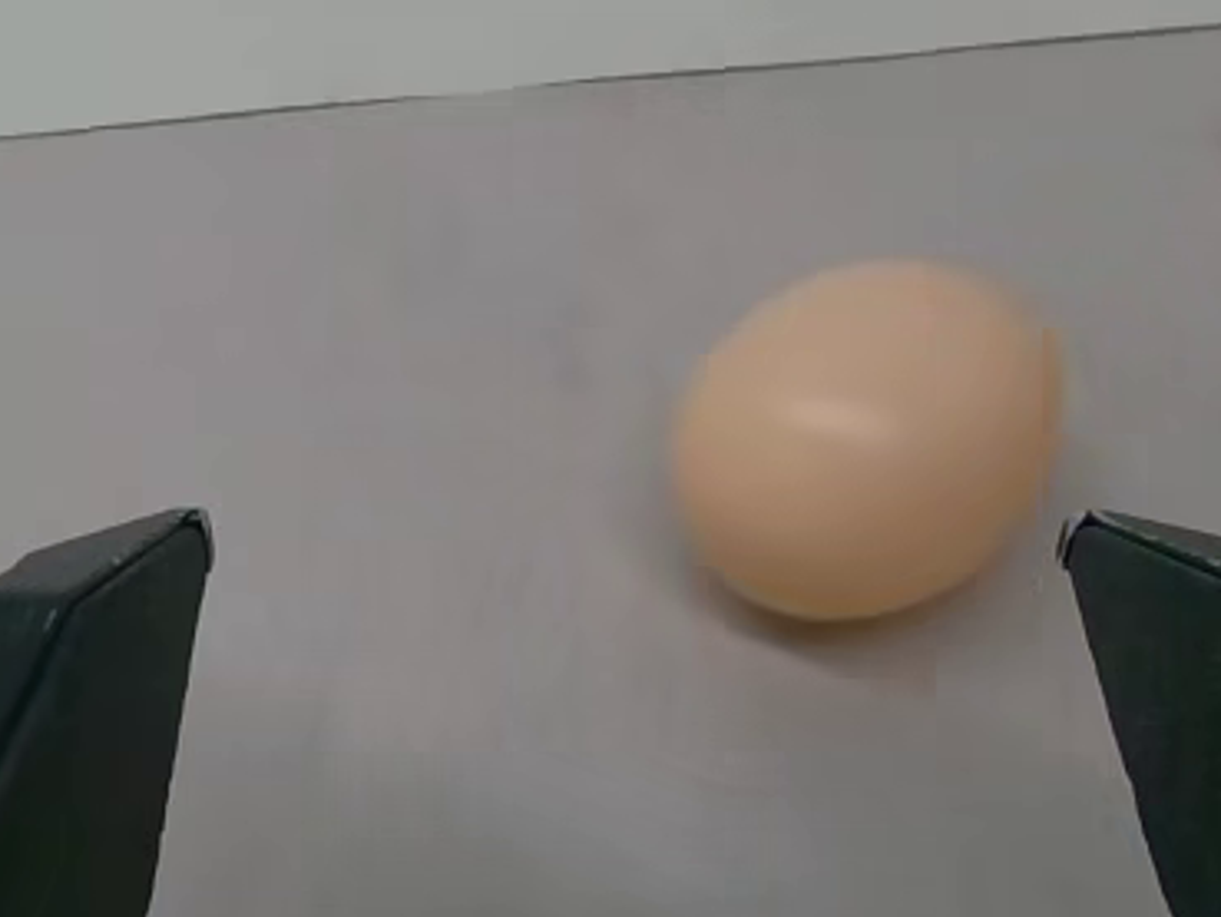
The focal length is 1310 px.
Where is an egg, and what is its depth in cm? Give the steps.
Location: (871, 438)
Endpoints: (670, 441), (1057, 441)
Size in pixels = 1057 − 670 = 387 px
True size ≈ 4.3 cm
Depth = focal length × true size ÷ size in pixels = 1310 × 4.3 ÷ 387 = 14.6 cm
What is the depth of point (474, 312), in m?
0.194
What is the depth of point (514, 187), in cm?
21.2
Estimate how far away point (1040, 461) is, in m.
0.146
